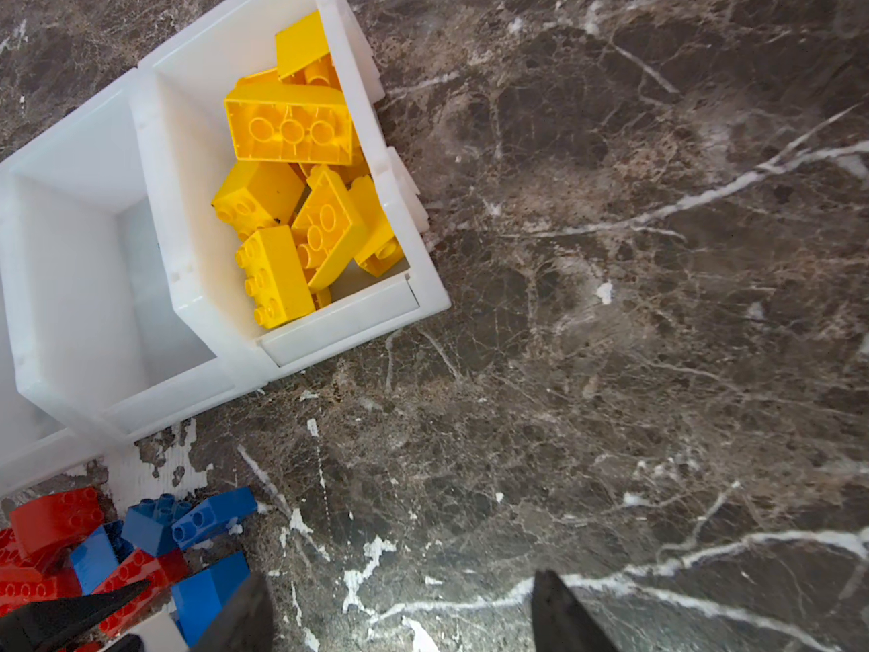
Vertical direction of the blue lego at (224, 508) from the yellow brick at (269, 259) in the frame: down
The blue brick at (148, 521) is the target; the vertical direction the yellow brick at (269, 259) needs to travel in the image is down.
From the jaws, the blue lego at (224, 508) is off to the left as seen in the photo.
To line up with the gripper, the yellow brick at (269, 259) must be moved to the right in this image.
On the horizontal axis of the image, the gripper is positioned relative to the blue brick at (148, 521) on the right.
